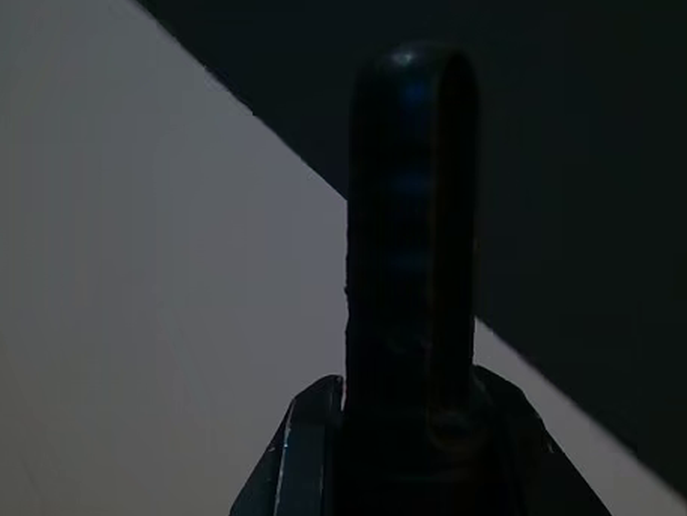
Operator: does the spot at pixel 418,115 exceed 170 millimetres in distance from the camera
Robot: no
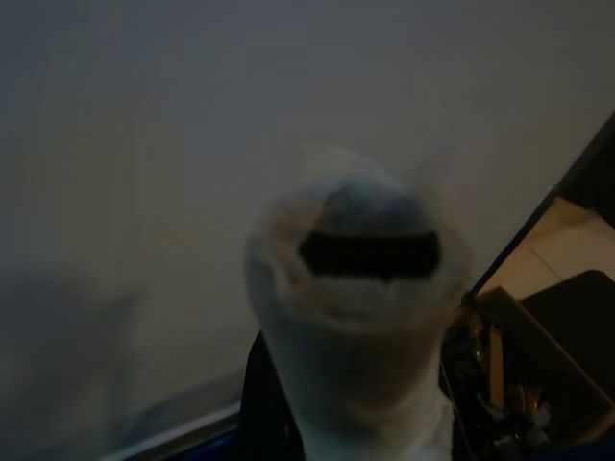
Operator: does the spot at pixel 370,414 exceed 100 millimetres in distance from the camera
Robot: no
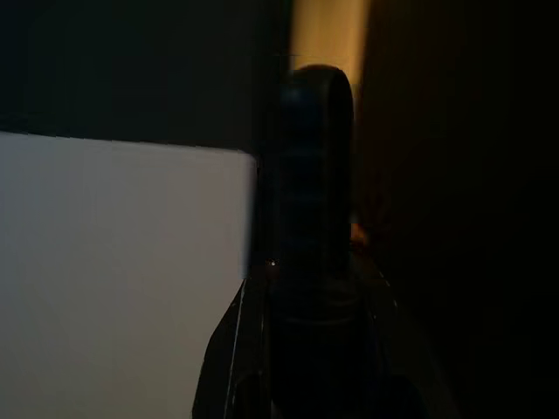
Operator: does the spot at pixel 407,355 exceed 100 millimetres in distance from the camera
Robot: no
